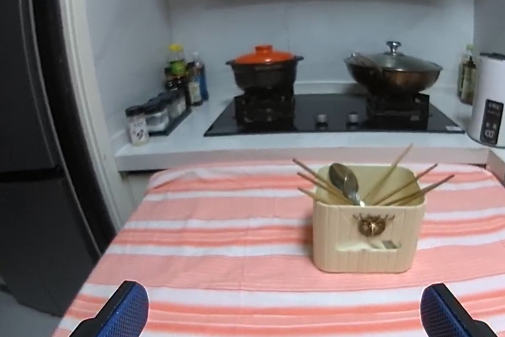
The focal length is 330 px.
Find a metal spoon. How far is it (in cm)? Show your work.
Position in the image: (345, 181)
Edges: (329, 165), (358, 193)
Size in the image = √((358 - 329)² + (193 - 165)²) = 40 px
Actual size ≈ 6.6 cm
Depth = focal length × actual size / size in the image = 330 × 6.6 / 40 = 54.5 cm
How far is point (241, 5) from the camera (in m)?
1.126
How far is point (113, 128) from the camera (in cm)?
82.7
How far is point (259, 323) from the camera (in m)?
0.415
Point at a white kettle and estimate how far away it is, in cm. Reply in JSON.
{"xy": [499, 100], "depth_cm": 67.5}
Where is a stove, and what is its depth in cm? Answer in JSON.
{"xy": [333, 113], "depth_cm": 99.7}
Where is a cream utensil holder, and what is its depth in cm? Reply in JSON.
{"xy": [368, 222], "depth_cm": 43.3}
